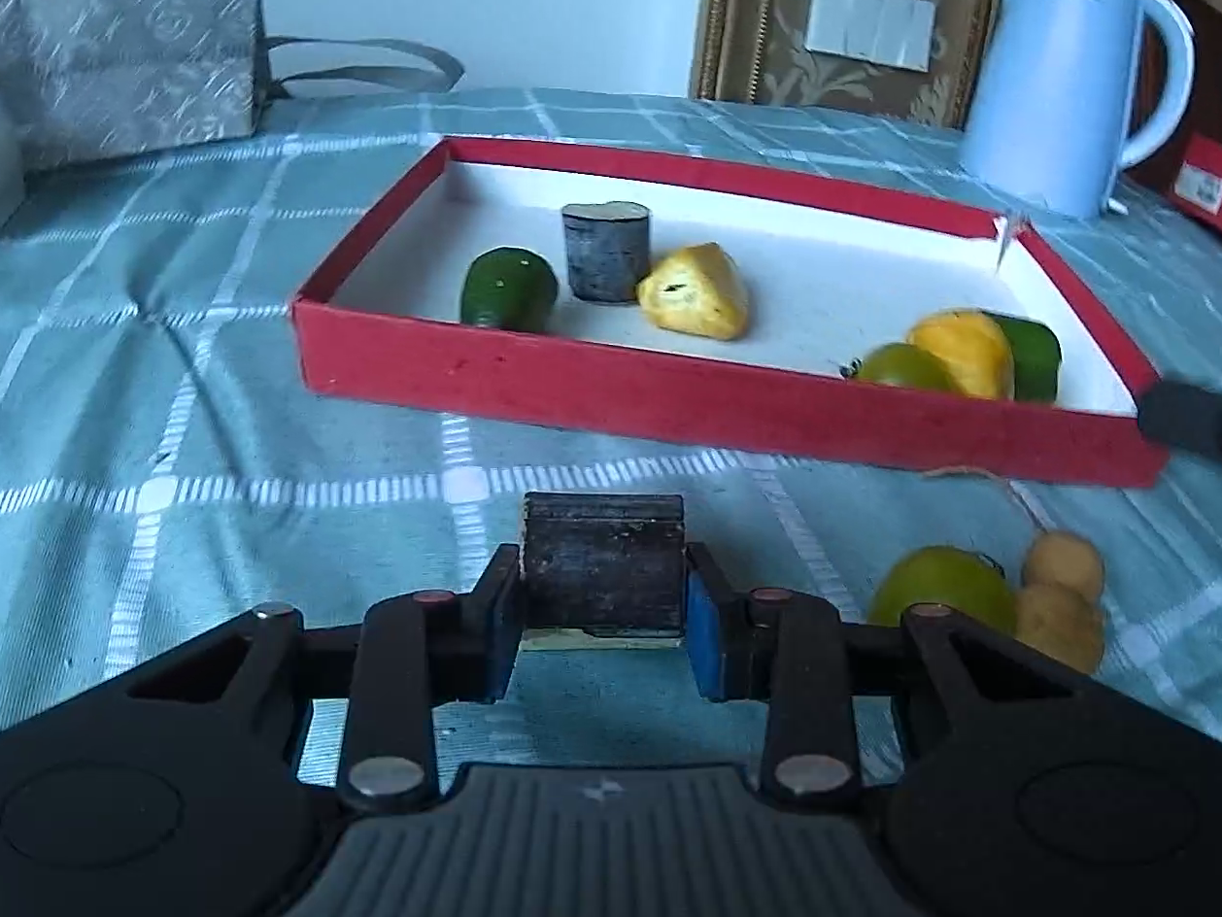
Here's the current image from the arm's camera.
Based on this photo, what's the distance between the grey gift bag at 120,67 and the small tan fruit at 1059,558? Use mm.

557 mm

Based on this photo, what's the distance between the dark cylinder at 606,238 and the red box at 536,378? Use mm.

85 mm

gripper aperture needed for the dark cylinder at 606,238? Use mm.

32 mm

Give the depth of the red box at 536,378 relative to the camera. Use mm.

210 mm

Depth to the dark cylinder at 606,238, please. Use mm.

273 mm

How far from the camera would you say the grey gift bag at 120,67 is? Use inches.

14.7 in

